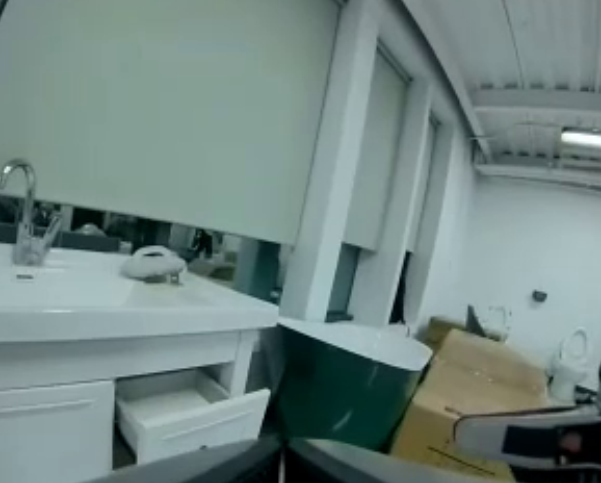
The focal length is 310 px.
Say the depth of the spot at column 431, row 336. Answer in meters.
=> about 3.008 m
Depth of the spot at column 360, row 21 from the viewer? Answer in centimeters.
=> about 180.2 cm
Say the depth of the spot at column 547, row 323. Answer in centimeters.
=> about 334.1 cm
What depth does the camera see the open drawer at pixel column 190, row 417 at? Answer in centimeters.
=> about 47.0 cm
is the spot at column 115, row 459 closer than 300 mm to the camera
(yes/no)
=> no
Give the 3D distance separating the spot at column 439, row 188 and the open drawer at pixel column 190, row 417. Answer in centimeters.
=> about 328.2 cm
